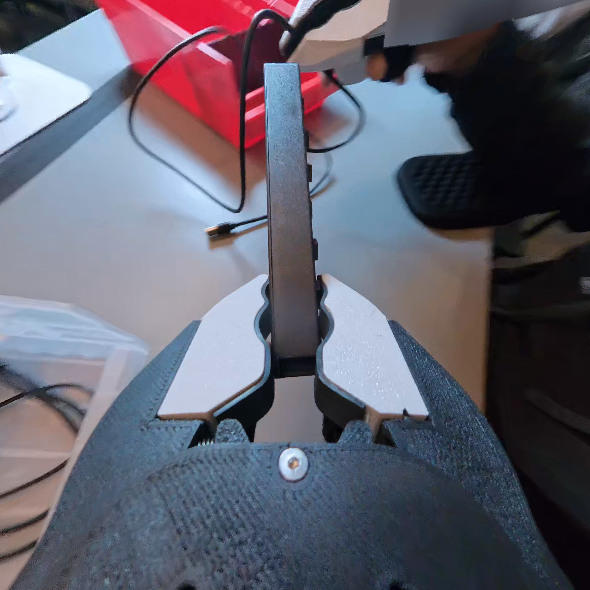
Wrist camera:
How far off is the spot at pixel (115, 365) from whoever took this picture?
The depth is 177 mm.
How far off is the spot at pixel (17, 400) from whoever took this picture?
The depth is 201 mm.
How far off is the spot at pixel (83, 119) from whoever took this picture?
The depth is 339 mm.
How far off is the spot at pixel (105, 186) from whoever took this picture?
The depth is 300 mm.
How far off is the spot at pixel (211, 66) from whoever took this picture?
The depth is 269 mm.
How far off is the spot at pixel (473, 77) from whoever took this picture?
The depth is 250 mm.
